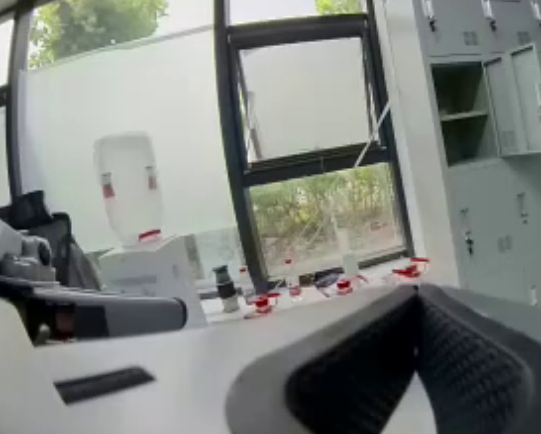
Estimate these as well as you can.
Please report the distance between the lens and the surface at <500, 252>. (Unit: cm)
99
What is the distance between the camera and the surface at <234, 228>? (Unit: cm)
195
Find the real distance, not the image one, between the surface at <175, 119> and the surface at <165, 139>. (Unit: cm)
13
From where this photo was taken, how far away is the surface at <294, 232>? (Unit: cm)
192
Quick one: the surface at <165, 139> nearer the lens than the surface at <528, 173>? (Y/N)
N.
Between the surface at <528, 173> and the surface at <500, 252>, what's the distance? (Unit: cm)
36
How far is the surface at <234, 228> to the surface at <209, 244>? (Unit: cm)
20
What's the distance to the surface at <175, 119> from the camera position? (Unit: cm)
190
